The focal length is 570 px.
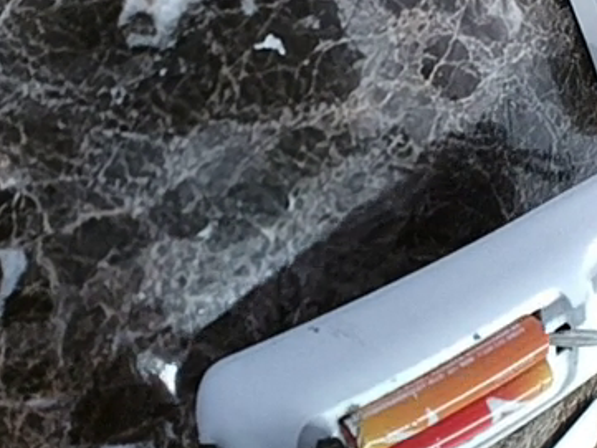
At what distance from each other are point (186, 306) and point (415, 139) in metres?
0.061

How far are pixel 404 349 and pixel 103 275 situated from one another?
5.5 centimetres

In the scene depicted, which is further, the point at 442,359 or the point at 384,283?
the point at 384,283

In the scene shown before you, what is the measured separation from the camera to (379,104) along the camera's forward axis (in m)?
0.115

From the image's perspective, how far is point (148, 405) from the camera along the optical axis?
0.328 feet

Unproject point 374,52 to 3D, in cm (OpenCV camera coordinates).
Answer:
(1.6, -3.5, 11.3)

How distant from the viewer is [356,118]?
4.44 inches

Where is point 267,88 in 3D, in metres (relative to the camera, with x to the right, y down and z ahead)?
(-0.006, -0.025, 0.101)

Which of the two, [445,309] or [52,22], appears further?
[445,309]

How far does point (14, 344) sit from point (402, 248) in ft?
0.270

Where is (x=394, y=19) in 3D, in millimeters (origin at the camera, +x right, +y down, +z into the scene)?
(21, -43, 114)

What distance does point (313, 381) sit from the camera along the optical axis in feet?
0.317

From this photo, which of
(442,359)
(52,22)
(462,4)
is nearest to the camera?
(52,22)

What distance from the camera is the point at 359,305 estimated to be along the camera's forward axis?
10.7 centimetres

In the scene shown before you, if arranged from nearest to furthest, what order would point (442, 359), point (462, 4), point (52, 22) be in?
1. point (52, 22)
2. point (442, 359)
3. point (462, 4)

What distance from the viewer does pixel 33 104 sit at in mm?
80

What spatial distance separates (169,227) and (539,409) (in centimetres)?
8.9

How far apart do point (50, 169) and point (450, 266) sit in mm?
77

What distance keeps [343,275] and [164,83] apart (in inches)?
2.11

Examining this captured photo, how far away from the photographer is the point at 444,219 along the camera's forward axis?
131mm

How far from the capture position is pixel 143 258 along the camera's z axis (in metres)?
0.095

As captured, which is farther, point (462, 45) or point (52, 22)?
point (462, 45)

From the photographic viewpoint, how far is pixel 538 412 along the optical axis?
0.115 meters
